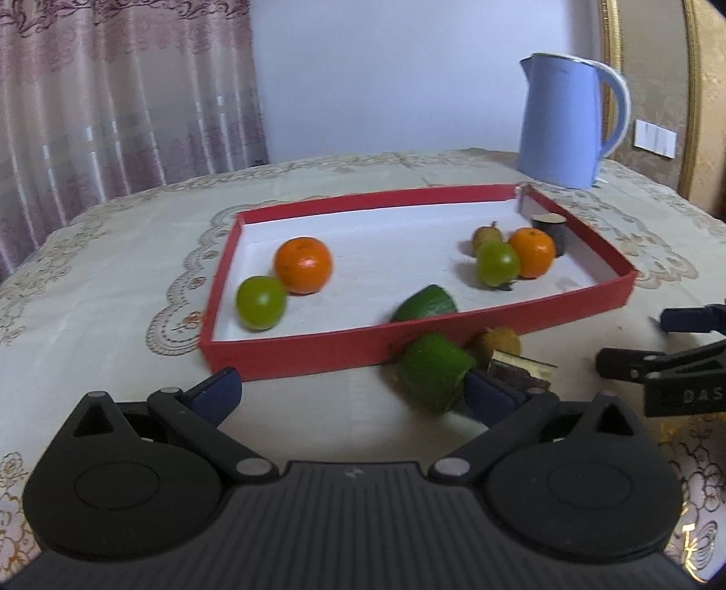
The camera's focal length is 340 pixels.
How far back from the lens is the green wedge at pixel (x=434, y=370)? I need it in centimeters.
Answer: Approximately 15.1 cm.
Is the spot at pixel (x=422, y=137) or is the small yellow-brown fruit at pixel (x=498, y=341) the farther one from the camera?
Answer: It's the spot at pixel (x=422, y=137).
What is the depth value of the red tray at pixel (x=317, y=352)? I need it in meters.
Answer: The depth is 0.172 m.
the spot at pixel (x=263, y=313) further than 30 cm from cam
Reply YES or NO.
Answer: NO
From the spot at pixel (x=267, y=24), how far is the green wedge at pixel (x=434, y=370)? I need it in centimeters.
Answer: About 132.4 cm apart.
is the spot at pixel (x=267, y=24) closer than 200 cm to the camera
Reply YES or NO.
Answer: YES
